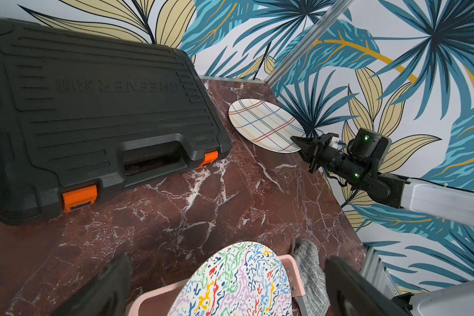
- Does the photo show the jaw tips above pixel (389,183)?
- no
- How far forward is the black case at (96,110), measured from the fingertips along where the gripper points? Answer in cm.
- 23.8 centimetres
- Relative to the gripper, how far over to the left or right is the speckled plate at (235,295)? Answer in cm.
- 1.5 centimetres right
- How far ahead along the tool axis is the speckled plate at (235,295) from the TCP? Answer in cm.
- 11.9 centimetres
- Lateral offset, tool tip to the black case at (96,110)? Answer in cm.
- 19.6 centimetres left
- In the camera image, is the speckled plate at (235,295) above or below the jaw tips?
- below
